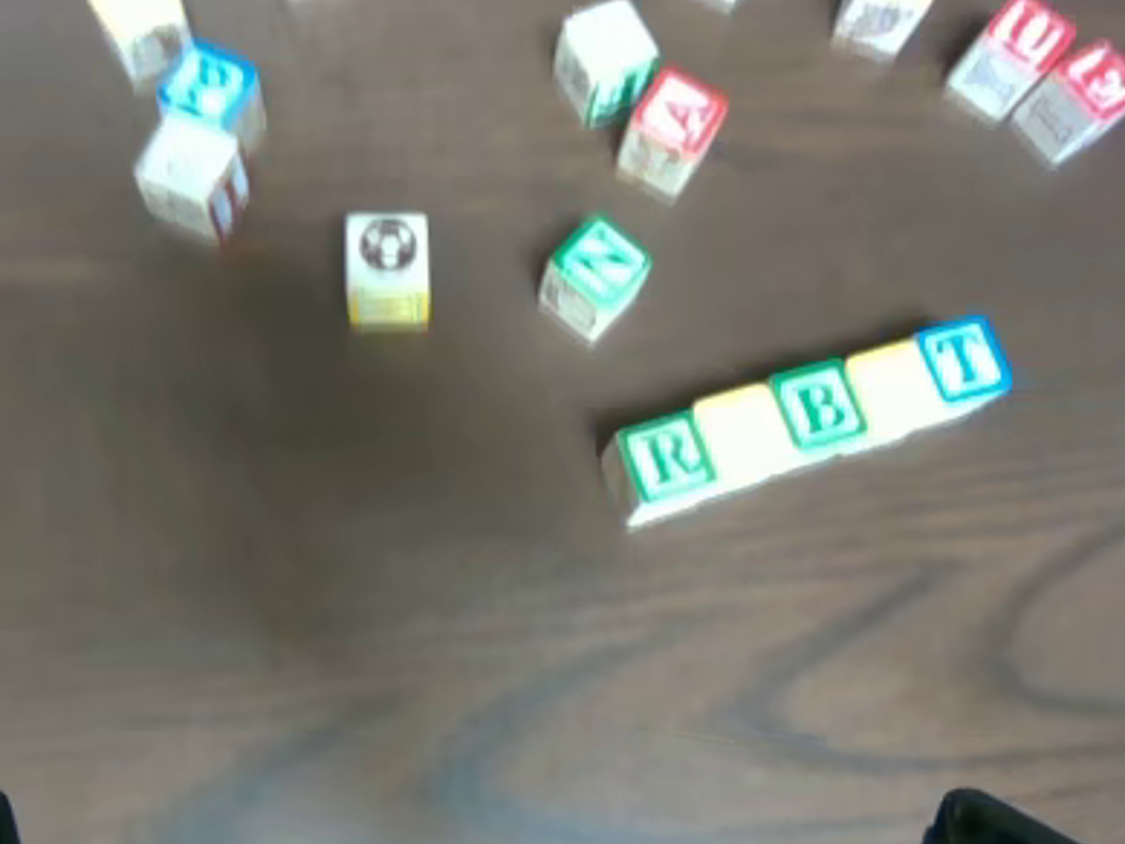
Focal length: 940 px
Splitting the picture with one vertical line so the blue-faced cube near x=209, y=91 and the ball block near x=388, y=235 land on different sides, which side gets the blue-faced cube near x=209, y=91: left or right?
left

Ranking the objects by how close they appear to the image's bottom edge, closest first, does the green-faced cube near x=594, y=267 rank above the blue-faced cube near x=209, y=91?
yes

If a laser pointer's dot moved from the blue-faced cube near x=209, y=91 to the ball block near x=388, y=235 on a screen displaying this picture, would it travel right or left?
right

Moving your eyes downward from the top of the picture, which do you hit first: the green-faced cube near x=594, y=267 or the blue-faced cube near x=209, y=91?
the blue-faced cube

